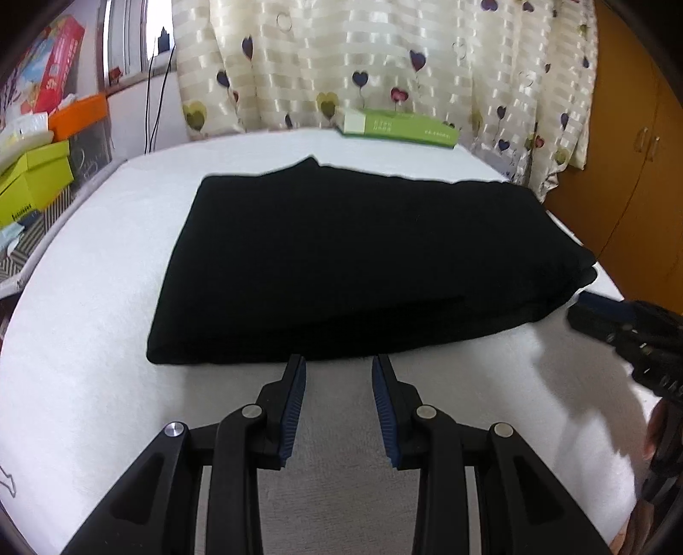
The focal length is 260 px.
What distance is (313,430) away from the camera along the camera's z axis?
108mm

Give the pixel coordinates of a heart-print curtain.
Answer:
(384, 56)

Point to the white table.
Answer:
[86, 384]

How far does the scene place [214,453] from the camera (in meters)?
0.056

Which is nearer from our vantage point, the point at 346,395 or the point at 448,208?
the point at 346,395

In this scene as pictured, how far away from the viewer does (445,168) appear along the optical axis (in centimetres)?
34.8

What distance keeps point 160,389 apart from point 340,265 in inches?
5.19

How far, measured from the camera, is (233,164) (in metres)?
0.305

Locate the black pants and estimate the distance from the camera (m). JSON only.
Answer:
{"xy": [367, 261], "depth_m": 0.173}

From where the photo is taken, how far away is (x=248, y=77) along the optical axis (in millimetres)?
401

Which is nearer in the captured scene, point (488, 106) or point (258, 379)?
point (258, 379)

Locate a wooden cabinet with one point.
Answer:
(632, 162)

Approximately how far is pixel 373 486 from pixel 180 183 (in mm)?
358

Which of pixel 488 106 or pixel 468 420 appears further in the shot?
pixel 488 106

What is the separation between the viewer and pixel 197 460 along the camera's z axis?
6.3 cm

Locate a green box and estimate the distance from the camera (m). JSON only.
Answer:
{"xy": [397, 126], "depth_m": 0.402}

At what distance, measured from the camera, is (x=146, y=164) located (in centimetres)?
33.4

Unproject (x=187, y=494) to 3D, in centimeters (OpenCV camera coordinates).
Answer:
(-4.2, 5.6, 4.8)

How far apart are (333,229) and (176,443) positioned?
16.8 cm

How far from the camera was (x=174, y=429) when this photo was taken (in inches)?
2.48

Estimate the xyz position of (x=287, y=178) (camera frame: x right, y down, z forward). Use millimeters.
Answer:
(-49, -114, 239)

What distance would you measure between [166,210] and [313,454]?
0.263 m
